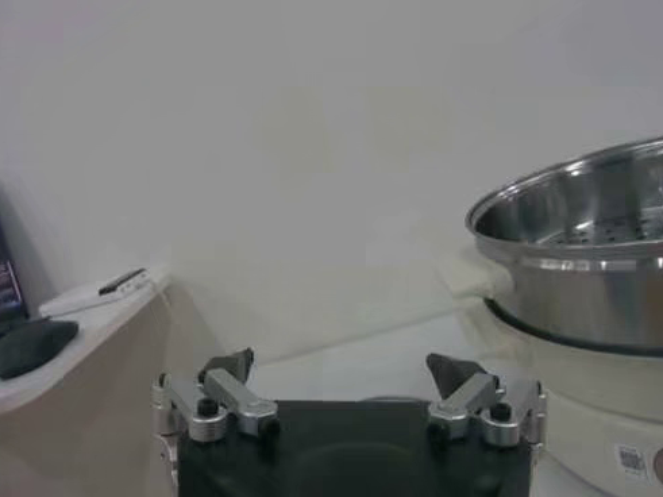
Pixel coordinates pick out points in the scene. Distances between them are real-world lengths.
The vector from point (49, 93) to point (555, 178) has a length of 72.9 centimeters.
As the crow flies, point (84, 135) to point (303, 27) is 38.2 centimeters.
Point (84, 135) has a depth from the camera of 69.4 centimeters.
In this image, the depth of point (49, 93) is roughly 68.1 centimeters.
